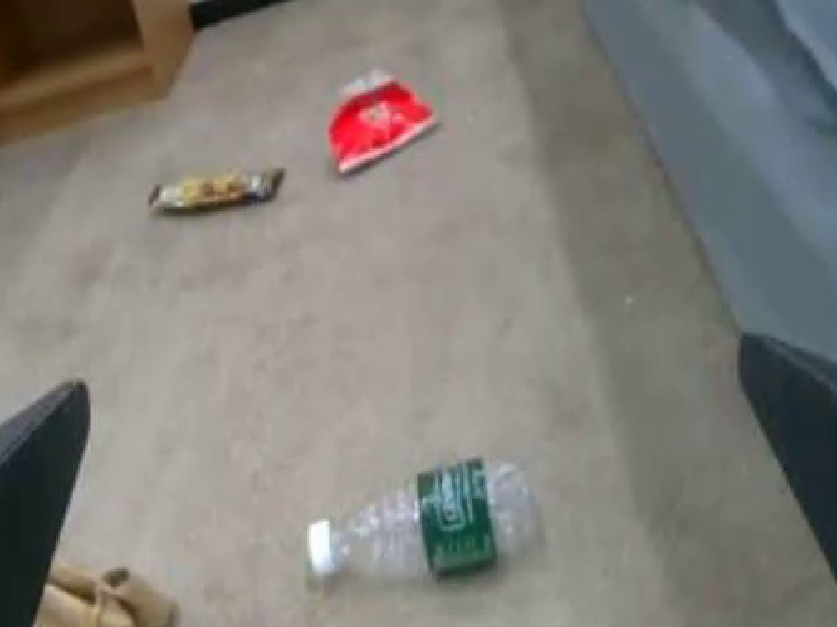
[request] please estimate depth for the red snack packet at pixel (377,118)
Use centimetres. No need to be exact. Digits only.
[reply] 120
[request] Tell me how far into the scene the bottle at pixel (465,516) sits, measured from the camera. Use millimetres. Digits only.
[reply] 615
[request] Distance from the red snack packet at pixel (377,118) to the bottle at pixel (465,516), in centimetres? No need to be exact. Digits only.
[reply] 67
